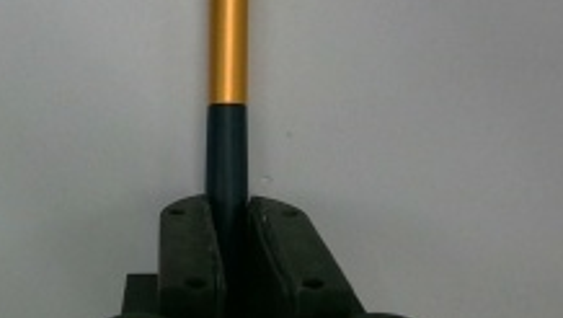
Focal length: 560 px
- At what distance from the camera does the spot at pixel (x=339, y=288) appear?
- About 0.072 m
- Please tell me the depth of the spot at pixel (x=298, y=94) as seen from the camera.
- About 0.113 m
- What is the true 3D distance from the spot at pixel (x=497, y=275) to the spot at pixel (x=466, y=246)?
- About 0.008 m
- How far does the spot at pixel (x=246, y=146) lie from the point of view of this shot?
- About 0.103 m
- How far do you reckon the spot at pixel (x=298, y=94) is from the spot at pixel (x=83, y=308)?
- About 0.059 m
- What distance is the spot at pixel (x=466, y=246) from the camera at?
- About 0.116 m
